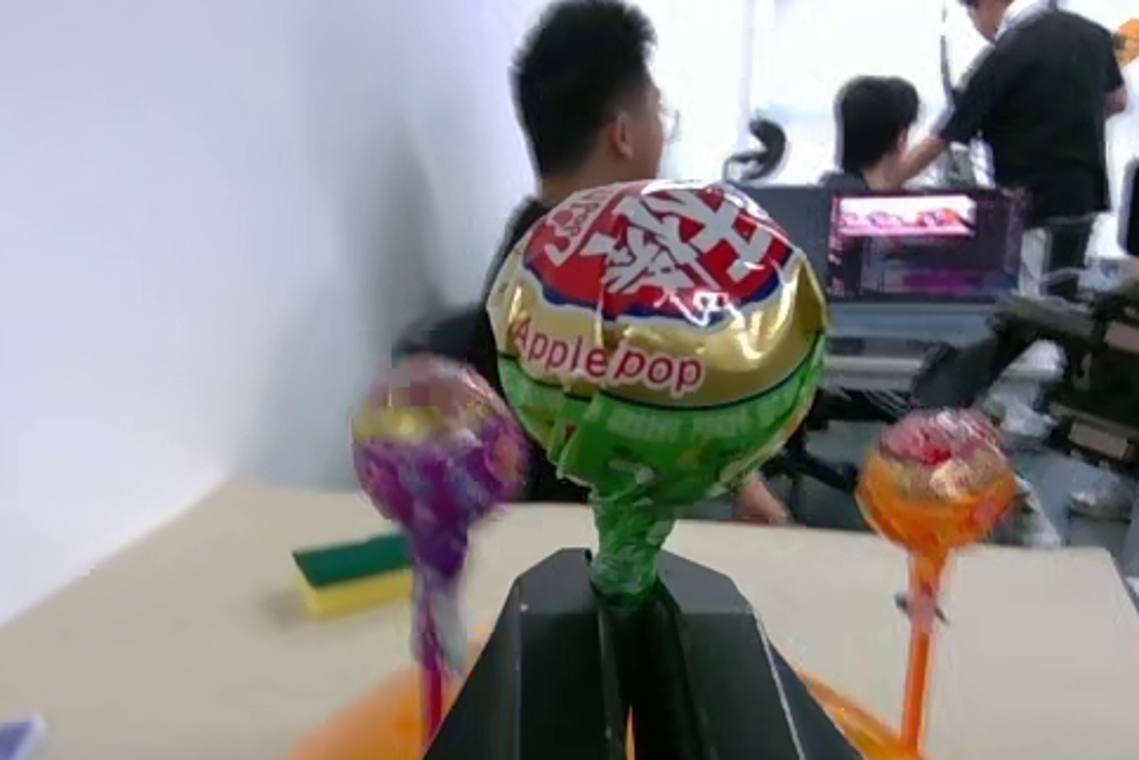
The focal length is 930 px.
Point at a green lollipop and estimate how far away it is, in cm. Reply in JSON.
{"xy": [654, 308], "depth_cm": 8.1}
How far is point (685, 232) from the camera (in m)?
0.087
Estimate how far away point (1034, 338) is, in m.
0.332
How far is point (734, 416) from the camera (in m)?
0.081
